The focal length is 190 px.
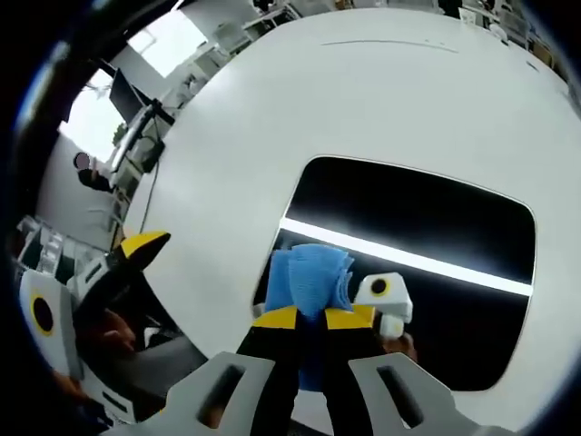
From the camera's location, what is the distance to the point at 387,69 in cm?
19.3

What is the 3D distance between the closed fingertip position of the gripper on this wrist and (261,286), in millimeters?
50

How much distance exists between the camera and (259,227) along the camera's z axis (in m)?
0.179

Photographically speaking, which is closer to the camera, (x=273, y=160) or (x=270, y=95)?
(x=273, y=160)

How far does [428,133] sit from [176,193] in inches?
14.25

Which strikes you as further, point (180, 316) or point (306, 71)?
point (306, 71)

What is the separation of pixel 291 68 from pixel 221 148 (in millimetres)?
212

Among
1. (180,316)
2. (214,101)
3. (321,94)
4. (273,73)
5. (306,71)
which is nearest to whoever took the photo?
(180,316)

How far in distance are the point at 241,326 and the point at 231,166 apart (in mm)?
189

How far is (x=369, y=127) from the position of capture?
170mm

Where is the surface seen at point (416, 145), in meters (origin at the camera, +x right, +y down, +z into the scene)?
(0.106, -0.070, 0.144)

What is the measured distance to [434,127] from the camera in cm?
14.1

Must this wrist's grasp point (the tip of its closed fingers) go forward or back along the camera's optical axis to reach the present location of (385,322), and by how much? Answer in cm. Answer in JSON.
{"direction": "back", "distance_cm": 2.5}

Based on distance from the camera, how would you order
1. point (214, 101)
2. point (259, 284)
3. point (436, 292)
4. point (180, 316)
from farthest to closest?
point (214, 101) → point (180, 316) → point (259, 284) → point (436, 292)

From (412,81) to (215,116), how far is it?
1.166 ft

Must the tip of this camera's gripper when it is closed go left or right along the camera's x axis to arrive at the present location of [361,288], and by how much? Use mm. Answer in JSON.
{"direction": "right", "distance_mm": 30}

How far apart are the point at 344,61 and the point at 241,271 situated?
1.150 ft

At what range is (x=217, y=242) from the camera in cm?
19.5

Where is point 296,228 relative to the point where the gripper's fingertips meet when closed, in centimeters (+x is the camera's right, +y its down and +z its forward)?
(-1.6, -5.0, 3.0)

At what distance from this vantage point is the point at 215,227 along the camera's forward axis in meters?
0.203

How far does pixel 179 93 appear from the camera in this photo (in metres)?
3.067

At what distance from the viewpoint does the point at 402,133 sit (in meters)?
0.153

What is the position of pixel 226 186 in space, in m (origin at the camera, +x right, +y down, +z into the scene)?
(-0.092, -0.043, 0.219)

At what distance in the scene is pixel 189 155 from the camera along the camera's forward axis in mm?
300

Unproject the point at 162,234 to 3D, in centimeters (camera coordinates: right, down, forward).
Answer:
(-12.1, 1.2, 13.5)

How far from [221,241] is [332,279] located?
136 millimetres

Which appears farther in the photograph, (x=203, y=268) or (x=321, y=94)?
(x=321, y=94)
